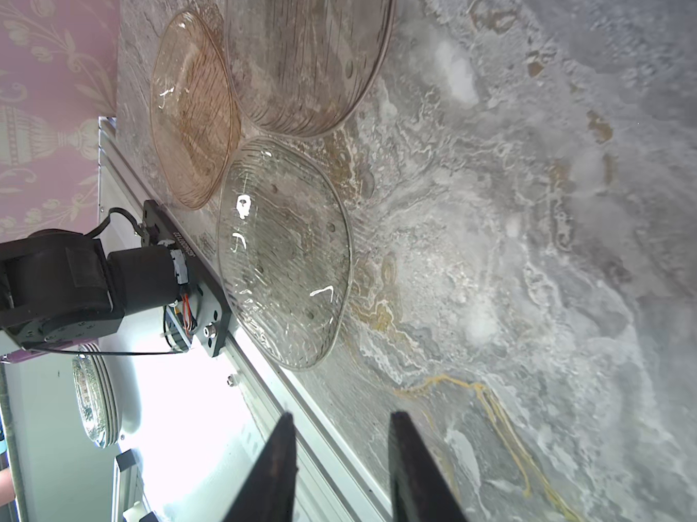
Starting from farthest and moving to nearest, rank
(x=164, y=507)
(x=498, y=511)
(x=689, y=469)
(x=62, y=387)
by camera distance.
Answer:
(x=62, y=387) → (x=164, y=507) → (x=498, y=511) → (x=689, y=469)

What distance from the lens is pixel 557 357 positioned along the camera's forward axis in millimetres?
154

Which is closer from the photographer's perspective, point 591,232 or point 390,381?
point 591,232

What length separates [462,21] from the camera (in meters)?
0.153

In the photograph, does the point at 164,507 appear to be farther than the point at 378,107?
Yes

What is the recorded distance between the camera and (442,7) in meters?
0.157

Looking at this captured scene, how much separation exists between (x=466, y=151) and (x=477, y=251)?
0.146 feet

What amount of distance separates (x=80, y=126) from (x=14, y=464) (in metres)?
0.847

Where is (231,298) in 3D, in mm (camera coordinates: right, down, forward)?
(-110, 32, 327)

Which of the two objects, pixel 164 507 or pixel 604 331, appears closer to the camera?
pixel 604 331

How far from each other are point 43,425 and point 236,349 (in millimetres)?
855

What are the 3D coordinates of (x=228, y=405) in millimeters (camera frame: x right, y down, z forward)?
(-125, 138, 365)

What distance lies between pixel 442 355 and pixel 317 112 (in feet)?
0.507

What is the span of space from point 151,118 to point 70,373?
0.743m

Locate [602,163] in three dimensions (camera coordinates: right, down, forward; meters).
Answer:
(0.095, -0.034, 0.131)

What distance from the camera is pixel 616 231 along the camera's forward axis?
0.132 m

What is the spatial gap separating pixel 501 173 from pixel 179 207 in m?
0.339

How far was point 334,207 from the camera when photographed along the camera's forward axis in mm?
223

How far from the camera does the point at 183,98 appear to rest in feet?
1.078

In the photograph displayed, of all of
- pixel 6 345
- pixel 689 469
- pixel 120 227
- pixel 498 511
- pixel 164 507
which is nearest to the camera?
pixel 689 469

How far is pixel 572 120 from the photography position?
0.134 metres

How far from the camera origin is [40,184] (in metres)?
0.513

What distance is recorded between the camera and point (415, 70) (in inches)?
6.72
